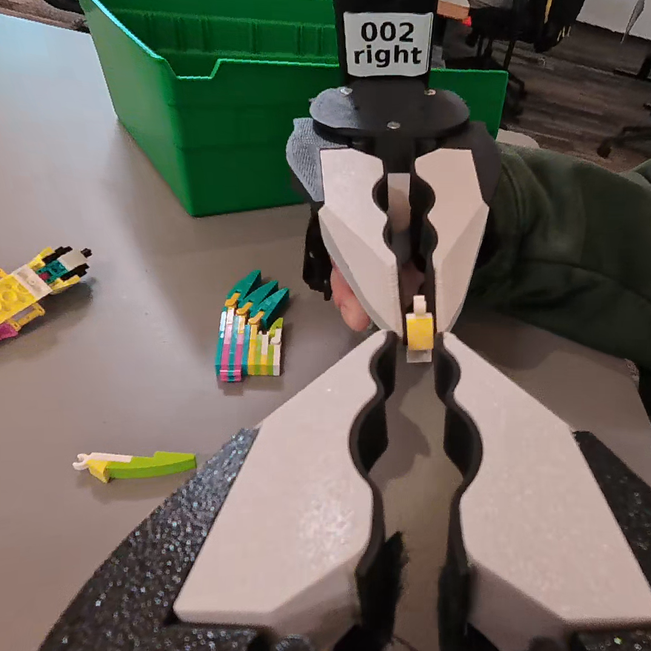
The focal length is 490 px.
Tell me the distance from the camera to the surface at x=243, y=170.
=> 378 millimeters
For my depth test, please say which of the surface at x=551, y=33 and the surface at x=185, y=453 is the farther object.
=> the surface at x=551, y=33
The surface at x=97, y=191 and the surface at x=472, y=258: which of them is farther from the lens?
=> the surface at x=97, y=191
